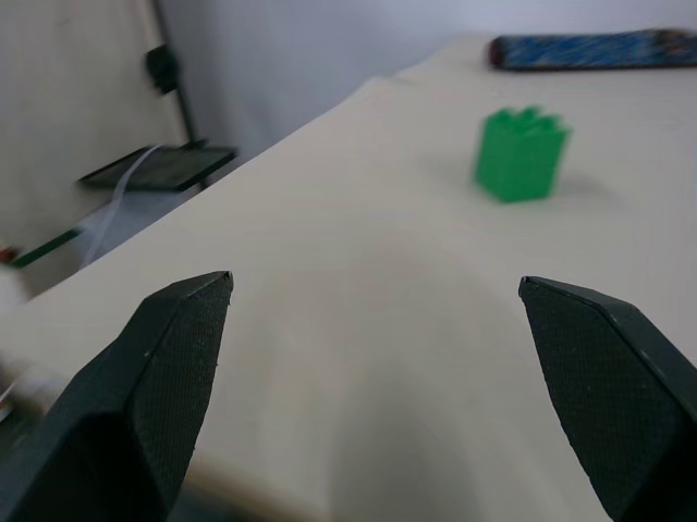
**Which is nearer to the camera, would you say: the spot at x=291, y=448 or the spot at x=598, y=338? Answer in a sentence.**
The spot at x=598, y=338 is nearer the lens.

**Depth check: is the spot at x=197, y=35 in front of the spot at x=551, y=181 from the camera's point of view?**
No.

